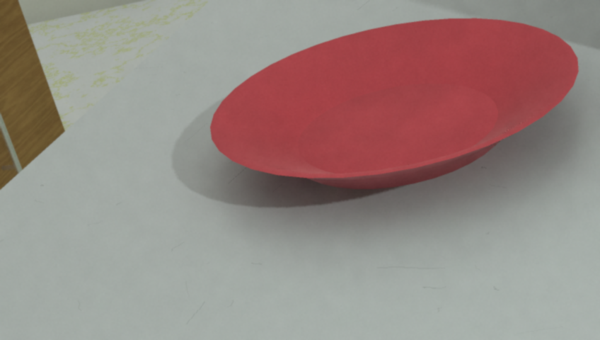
Does the camera see the spot at (332, 18) at a greater distance than the plate @ (395, 101)?

Yes.

Quick one: depth of the spot at (335, 56)? No need to be exact.

18 inches.

what is distance of the spot at (416, 5) to the camera
No need to be exact.

21 inches.

What's the as-the-crow-flies distance from the spot at (441, 84) to the spot at (219, 86)? No need to be exact.

5 inches.

Is the distance from the camera to the spot at (463, 98) greater than the distance to the spot at (219, 86)?

No.

How far off is the spot at (319, 137) from whoever took this picture? No need to be exact.

16 inches.

